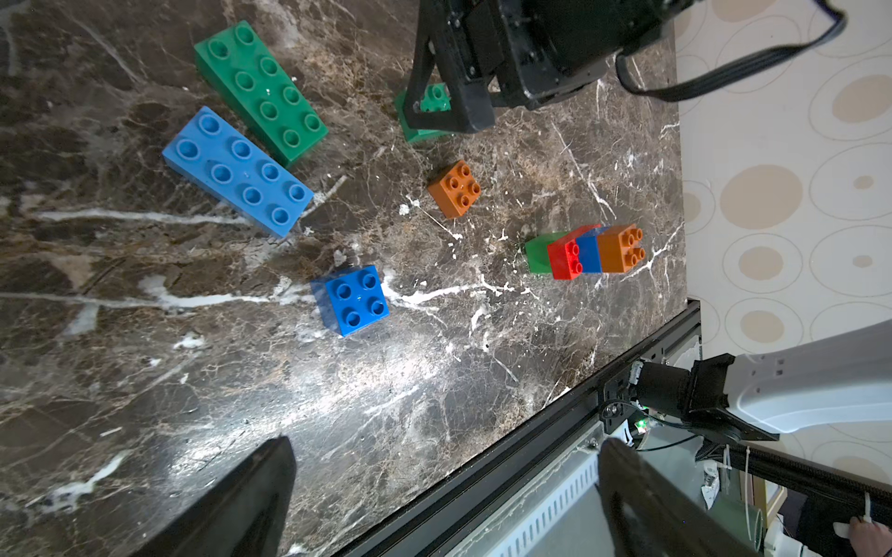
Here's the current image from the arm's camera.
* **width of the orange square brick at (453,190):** 1.4 inches.
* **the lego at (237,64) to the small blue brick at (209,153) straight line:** 1.9 inches.
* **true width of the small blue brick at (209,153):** 1.3 inches.
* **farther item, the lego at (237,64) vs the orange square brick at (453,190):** The orange square brick.
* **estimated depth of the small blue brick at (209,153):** 6.3 inches.
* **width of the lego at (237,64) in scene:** 1.3 inches.
